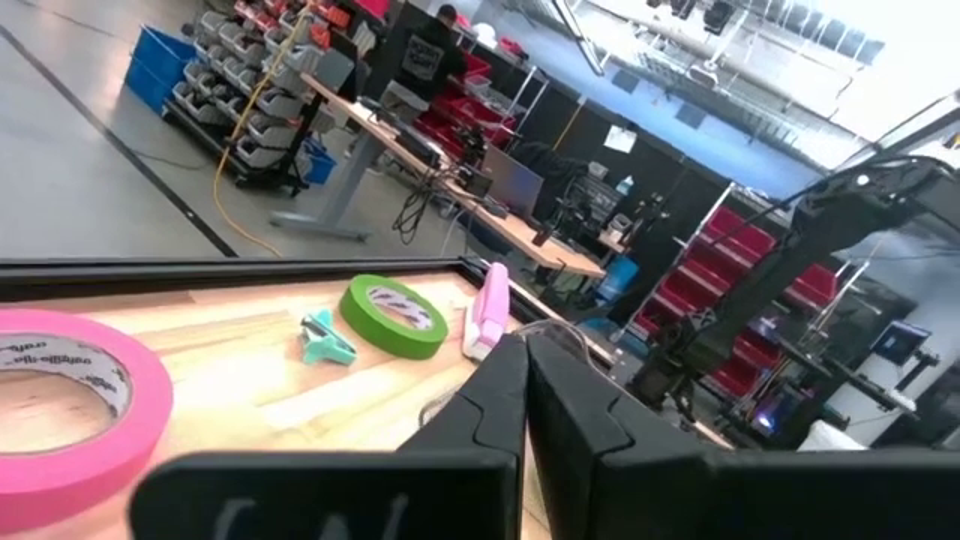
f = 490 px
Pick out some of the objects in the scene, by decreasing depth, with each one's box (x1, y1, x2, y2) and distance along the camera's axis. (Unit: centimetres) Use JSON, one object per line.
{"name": "red plastic bin", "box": [448, 98, 516, 146], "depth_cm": 518.2}
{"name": "blue plastic bin", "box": [597, 255, 639, 304], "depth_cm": 457.3}
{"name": "blue plastic bin", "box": [304, 140, 338, 184], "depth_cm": 350.3}
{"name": "computer monitor", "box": [872, 321, 930, 366], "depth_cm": 333.0}
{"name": "blue plastic bin", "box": [124, 26, 196, 114], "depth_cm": 311.3}
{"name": "computer monitor", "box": [327, 30, 362, 102], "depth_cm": 259.6}
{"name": "computer monitor", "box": [482, 146, 543, 219], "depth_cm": 234.1}
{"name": "pink plastic object", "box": [462, 262, 510, 362], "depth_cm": 58.1}
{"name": "green tape roll", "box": [339, 274, 448, 360], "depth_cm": 50.4}
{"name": "teal clip", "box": [302, 309, 357, 366], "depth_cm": 40.7}
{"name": "pink tape roll", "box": [0, 310, 172, 537], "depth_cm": 20.2}

